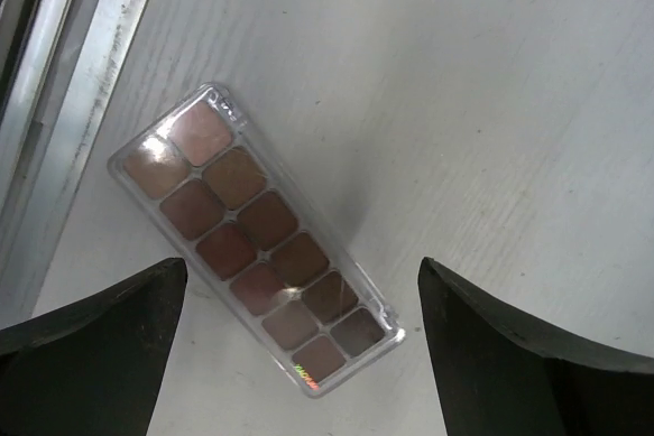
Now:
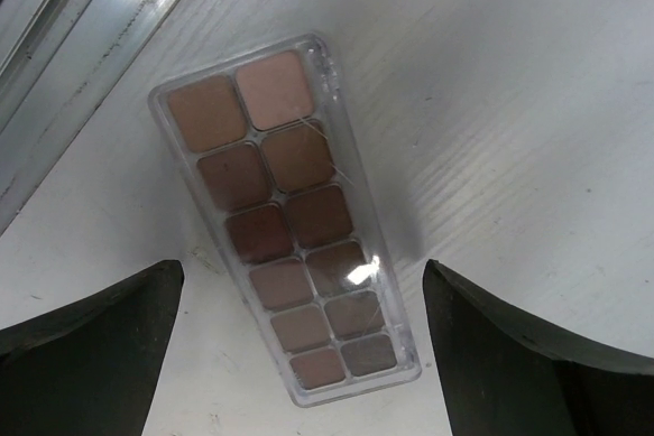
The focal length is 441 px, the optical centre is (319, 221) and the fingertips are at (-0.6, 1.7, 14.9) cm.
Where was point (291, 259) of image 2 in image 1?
[258, 263]
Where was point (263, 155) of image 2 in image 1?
[206, 185]
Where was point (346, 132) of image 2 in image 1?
[264, 146]
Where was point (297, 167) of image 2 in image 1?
[236, 186]
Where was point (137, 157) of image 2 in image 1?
[114, 219]
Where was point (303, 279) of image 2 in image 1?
[275, 278]
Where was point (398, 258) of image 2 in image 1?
[347, 237]
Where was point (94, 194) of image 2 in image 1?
[91, 260]
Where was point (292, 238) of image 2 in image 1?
[253, 245]
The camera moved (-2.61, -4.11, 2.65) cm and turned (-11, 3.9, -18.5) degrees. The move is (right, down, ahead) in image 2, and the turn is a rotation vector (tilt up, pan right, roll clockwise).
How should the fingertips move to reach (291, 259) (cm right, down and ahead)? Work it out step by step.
In image 1: (258, 263)
Lens distortion: small
Corrected for the turn = (258, 263) rotated by (11, -3.9, 18.5) degrees = (230, 153)
Parallax in y = 153 − 259 = -106 px
Pixels from centre = 153 − 221 = -68 px
Depth = (focal length × move down − pixels from centre × move ahead) / parallax = (441 × (-4.11) − (-68) × 2.65) / (-106) = (-1812.51 − (-180.2)) / (-106) = -1632.31 / (-106) = 15.4 cm
Right of the camera = (x − centre x) × depth / focal length = (291 − 319) × 15.4 / 441 = -1.0 cm
Down from the camera = (y − centre y) × depth / focal length = (259 − 221) × 15.4 / 441 = 1.3 cm
Offset = (right, down, depth) − fingertips = (-1.0, 1.3, 15.4) − (-0.6, 1.7, 14.9) = (-0.4, -0.4, 0.5) cm
Would the fingertips close on that exact spot? maybe
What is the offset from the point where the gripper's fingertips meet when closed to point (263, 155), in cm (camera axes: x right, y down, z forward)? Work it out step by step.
In image 1: (206, 185)
Lens distortion: small
Corrected for the turn = (206, 185) rotated by (11, -3.9, 18.5) degrees = (201, 55)
Parallax in y = 55 − 155 = -100 px
Pixels from centre = 55 − 221 = -166 px
Depth = (focal length × move down − pixels from centre × move ahead) / parallax = (441 × (-4.11) − (-166) × 2.65) / (-100) = (-1812.51 − (-439.9)) / (-100) = -1372.61 / (-100) = 13.7 cm
Right of the camera = (x − centre x) × depth / focal length = (263 − 319) × 13.7 / 441 = -1.7 cm
Down from the camera = (y − centre y) × depth / focal length = (155 − 221) × 13.7 / 441 = -2.1 cm
Offset = (right, down, depth) − fingertips = (-1.7, -2.1, 13.7) − (-0.6, 1.7, 14.9) = (-1.1, -3.8, -1.2) cm
Would the fingertips close on that exact spot? no
